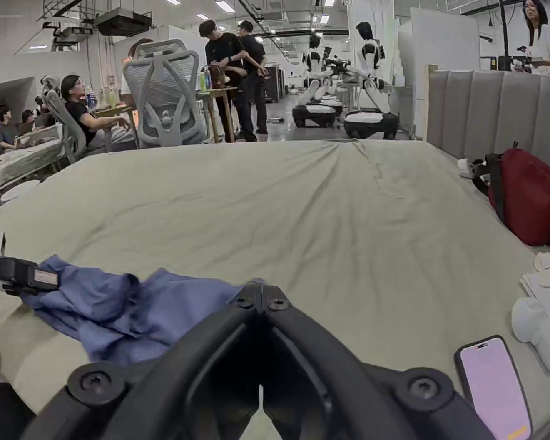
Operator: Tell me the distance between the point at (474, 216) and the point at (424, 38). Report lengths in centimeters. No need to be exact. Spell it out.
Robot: two hundred ninety-three centimetres
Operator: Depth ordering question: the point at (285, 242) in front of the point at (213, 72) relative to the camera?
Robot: yes
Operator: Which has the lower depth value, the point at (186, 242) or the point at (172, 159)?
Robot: the point at (186, 242)
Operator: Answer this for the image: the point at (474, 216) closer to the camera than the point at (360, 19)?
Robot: yes
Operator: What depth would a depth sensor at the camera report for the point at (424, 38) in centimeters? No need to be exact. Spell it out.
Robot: one hundred ninety centimetres
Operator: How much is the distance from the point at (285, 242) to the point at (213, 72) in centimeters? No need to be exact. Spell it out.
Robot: two hundred six centimetres
